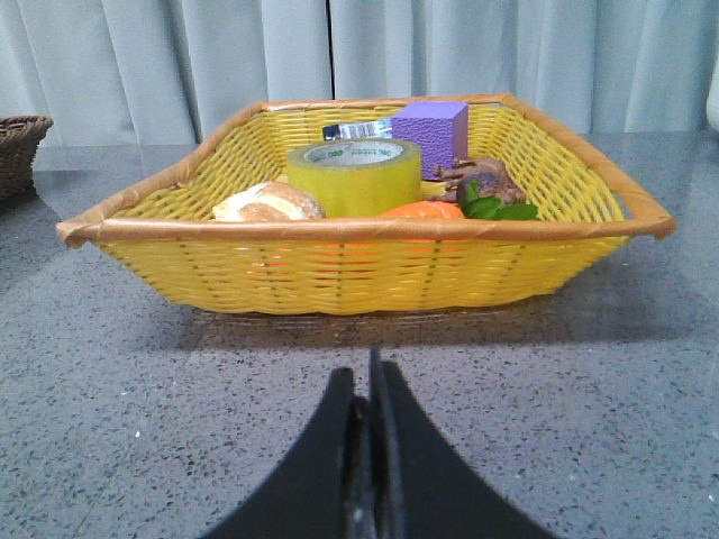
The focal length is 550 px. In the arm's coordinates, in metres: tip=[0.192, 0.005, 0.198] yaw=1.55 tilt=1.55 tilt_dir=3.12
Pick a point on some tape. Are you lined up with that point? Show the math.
Tape: pixel (354, 175)
Where the gripper would land if it went straight down: below the picture
Gap right in the picture ≈ -0.007 m
Gap up in the picture ≈ 0.300 m
Picture right, in the arm's axes = (cos(yaw), sin(yaw)) = (cos(1.55), sin(1.55)) = (0.021, 1.000)
Picture up, in the arm's axes = (-sin(yaw), cos(yaw)) = (-1.000, 0.021)
Move = gap right * picture right + gap up * picture up = -0.007 * (0.021, 1.000) + 0.300 * (-1.000, 0.021) = (-0.300, -0.001) m
Goal = tip + move = (0.192, 0.005) + (-0.300, -0.001) = (-0.108, 0.004) m
Length of the move = sqrt((-0.300)^2 + (-0.001)^2) = 0.300 m
Lined up (within 0.02 m)? 0.300 >= 0.02, so no
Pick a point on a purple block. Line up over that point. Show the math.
Purple block: pixel (433, 128)
Where the gripper would land if it went straight down: below the picture
Gap right in the picture ≈ 0.065 m
Gap up in the picture ≈ 0.418 m
Picture right, in the arm's axes = (cos(yaw), sin(yaw)) = (cos(1.55), sin(1.55)) = (0.021, 1.000)
Picture up, in the arm's axes = (-sin(yaw), cos(yaw)) = (-1.000, 0.021)
Move = gap right * picture right + gap up * picture up = 0.065 * (0.021, 1.000) + 0.418 * (-1.000, 0.021) = (-0.417, 0.074) m
Goal = tip + move = (0.192, 0.005) + (-0.417, 0.074) = (-0.225, 0.079) m
Length of the move = sqrt((-0.417)^2 + 0.074^2) = 0.424 m
Lined up before the move (within 0.02 m)? 0.424 >= 0.02, so no
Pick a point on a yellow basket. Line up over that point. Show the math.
Yellow basket: pixel (360, 275)
Where the gripper would land if it went straight down: below the picture
Gap right in the picture ≈ -0.004 m
Gap up in the picture ≈ 0.155 m
Picture right, in the arm's axes = (cos(yaw), sin(yaw)) = (cos(1.55), sin(1.55)) = (0.021, 1.000)
Picture up, in the arm's axes = (-sin(yaw), cos(yaw)) = (-1.000, 0.021)
Move = gap right * picture right + gap up * picture up = -0.004 * (0.021, 1.000) + 0.155 * (-1.000, 0.021) = (-0.155, -0.001) m
Goal = tip + move = (0.192, 0.005) + (-0.155, -0.001) = (0.037, 0.004) m
Length of the move = sqrt((-0.155)^2 + (-0.001)^2) = 0.155 m
Lined up before the move (within 0.02 m)? 0.155 >= 0.02, so no
